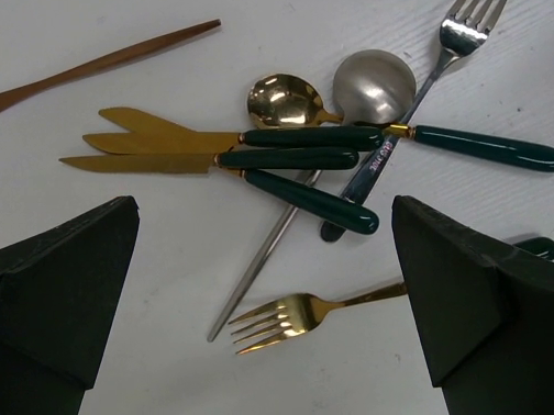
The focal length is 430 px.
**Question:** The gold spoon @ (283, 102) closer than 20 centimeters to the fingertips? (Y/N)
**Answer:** Y.

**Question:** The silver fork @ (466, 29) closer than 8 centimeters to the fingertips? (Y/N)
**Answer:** N.

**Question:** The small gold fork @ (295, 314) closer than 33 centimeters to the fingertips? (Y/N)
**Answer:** Y.

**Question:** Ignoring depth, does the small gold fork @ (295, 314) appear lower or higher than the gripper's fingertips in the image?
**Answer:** Lower.

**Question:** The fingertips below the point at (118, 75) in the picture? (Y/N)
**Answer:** Y.

